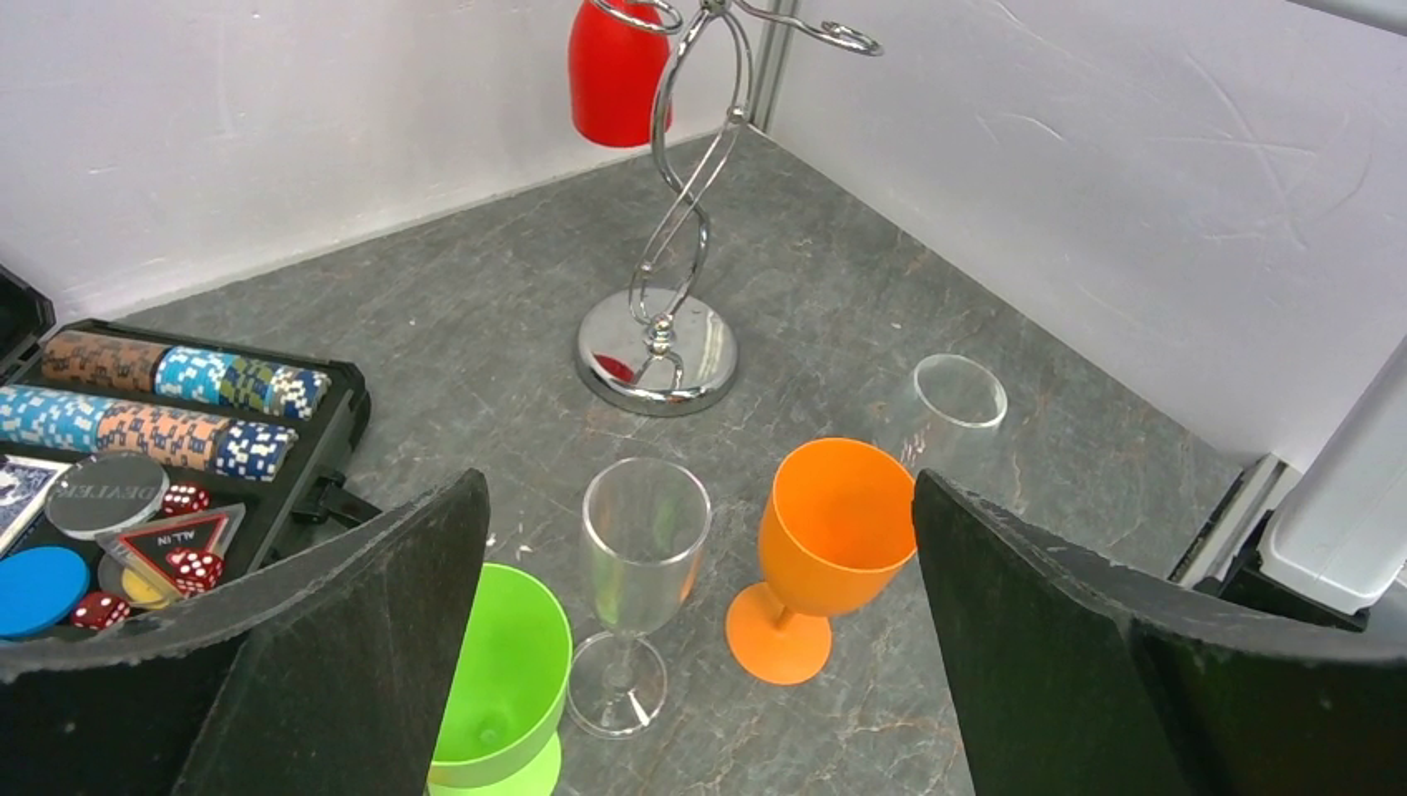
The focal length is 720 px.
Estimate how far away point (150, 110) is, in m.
0.535
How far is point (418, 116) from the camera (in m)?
0.682
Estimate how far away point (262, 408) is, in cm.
48.0
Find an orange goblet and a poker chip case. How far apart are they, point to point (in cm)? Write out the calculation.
Orange goblet: at (837, 518), depth ≈ 42.8 cm
Poker chip case: at (291, 501), depth ≈ 44.3 cm
Difference in the image plane ≈ 33.6 cm
Depth difference = 44.3 - 42.8 = 1.5 cm
Distance = √(difference in the image plane² + depth difference²) = √(33.6² + 1.5²) = 33.6 cm
